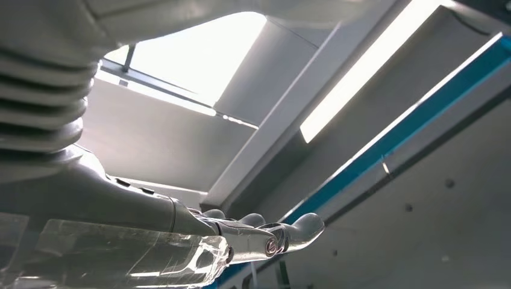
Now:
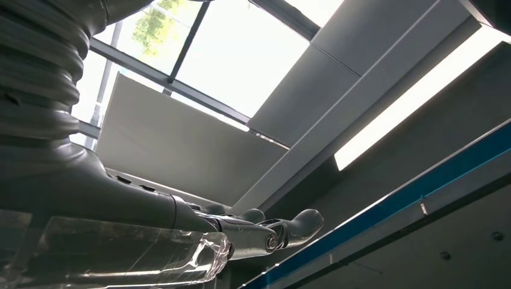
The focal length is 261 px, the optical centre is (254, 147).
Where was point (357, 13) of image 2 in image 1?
out of view
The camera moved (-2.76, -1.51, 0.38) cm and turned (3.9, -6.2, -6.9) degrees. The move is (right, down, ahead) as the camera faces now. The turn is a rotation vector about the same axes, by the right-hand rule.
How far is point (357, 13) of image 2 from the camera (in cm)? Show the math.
In image 1: out of view, so can't triangulate
Depth by eye ≈ 216.0 cm
